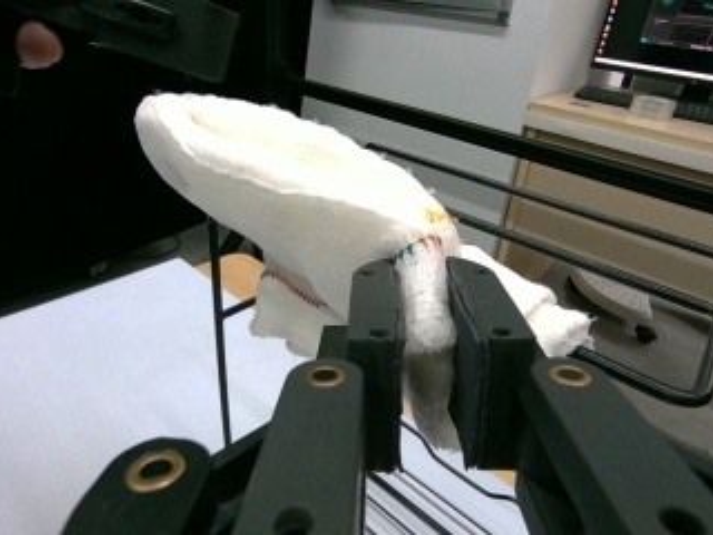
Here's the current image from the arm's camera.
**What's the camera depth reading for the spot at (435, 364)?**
8.8 centimeters

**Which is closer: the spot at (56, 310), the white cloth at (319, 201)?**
the white cloth at (319, 201)

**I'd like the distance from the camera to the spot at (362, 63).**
156.2 centimeters

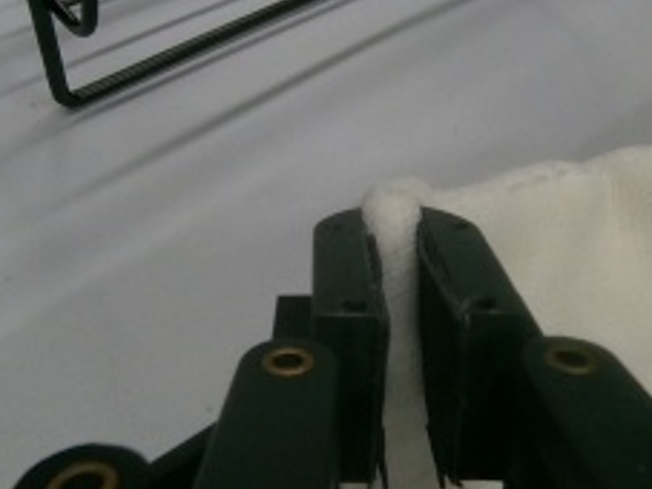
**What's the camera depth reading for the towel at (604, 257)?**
12.0 centimeters

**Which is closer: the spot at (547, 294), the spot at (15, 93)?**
the spot at (547, 294)

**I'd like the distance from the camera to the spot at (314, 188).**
16.7 centimeters

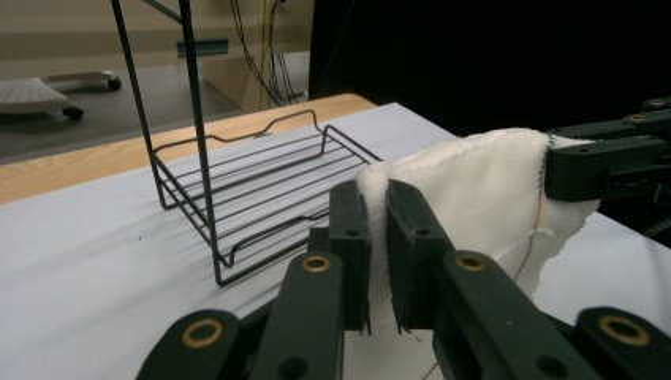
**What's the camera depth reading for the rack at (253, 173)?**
38.9 centimeters

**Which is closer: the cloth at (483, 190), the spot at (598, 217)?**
the cloth at (483, 190)

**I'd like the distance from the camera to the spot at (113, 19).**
112.9 centimeters

